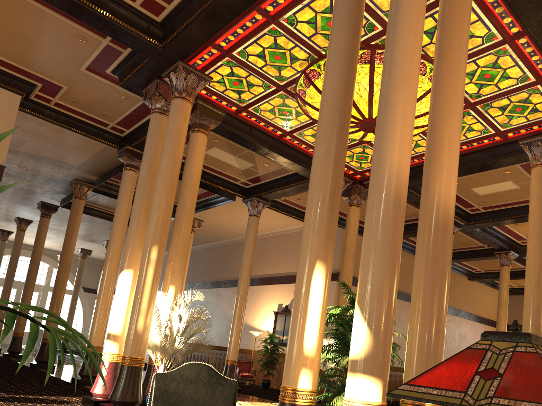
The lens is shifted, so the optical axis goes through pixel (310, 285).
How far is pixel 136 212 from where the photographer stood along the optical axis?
8.21m

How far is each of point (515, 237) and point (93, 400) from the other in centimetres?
1410

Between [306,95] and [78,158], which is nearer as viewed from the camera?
[306,95]

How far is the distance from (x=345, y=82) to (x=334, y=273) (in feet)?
37.6

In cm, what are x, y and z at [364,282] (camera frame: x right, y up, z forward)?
(49, 2, 392)

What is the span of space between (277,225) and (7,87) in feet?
34.3

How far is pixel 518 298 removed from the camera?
81.6 feet

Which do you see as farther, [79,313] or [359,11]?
[79,313]

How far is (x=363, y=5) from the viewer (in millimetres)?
5061

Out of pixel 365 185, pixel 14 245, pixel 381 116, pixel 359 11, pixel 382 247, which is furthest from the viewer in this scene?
pixel 14 245

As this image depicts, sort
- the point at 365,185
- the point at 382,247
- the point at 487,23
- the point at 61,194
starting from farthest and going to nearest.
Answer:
1. the point at 61,194
2. the point at 365,185
3. the point at 487,23
4. the point at 382,247

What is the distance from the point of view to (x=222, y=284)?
70.1ft

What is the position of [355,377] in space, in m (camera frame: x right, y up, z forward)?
(0.41, -0.76, 3.79)

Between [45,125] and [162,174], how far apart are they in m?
6.40

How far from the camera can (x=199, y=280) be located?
75.4 feet

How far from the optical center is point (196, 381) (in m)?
3.01

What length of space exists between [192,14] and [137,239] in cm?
369

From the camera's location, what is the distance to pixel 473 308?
2266 centimetres

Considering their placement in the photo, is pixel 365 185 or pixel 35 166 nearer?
pixel 365 185

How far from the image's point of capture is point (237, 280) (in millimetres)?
20498

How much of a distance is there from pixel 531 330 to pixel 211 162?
9.05m

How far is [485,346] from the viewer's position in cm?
82

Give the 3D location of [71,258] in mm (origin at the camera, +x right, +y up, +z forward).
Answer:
(-7381, 833, 14365)
